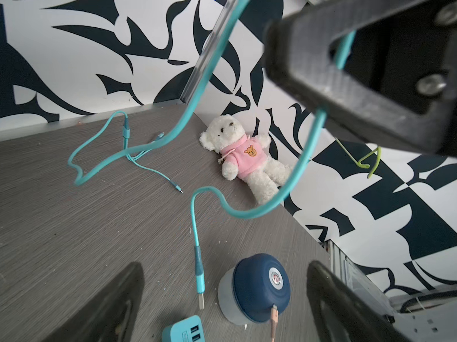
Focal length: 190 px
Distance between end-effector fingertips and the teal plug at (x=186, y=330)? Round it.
~24 centimetres

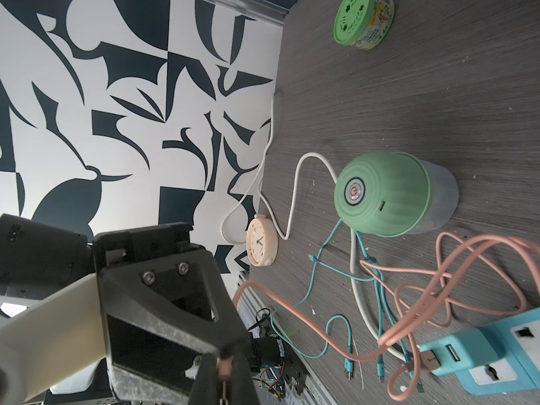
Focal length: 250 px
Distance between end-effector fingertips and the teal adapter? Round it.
~22 centimetres

